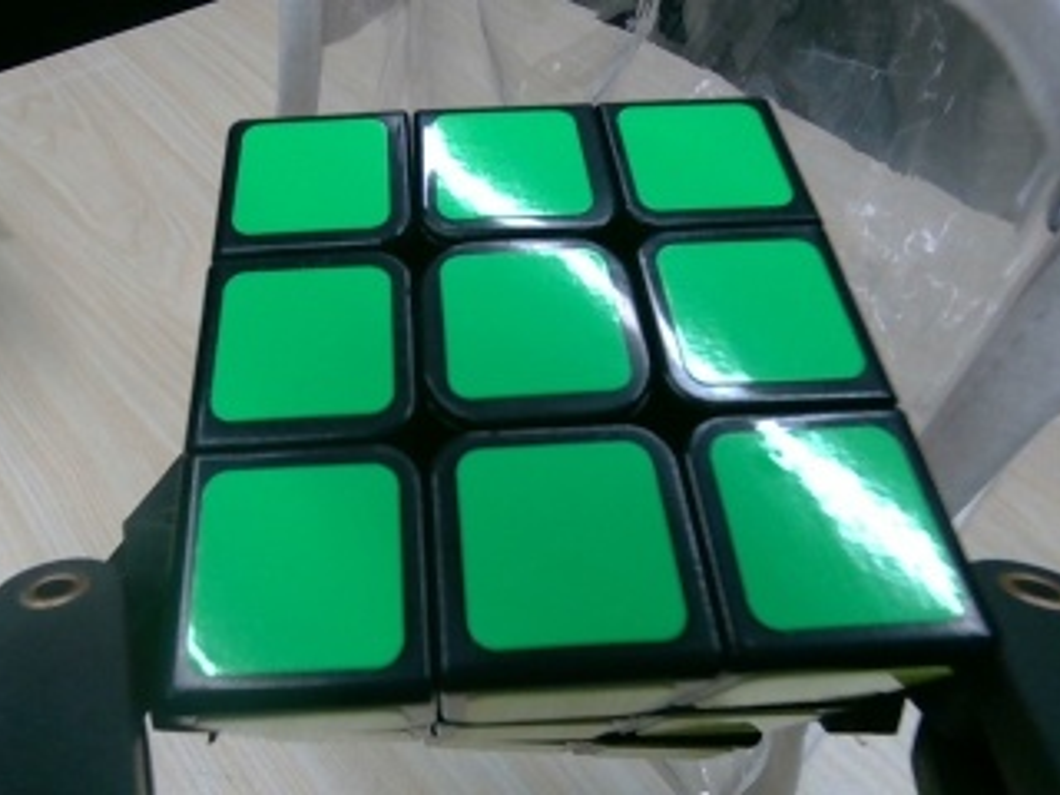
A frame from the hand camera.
Q1. Grasp planning: width of the cube at pixel (531, 329)? Give it in meters.
A1. 0.021 m

Q2. depth of the cube at pixel (531, 329)
Give it in meters.
A2. 0.073 m

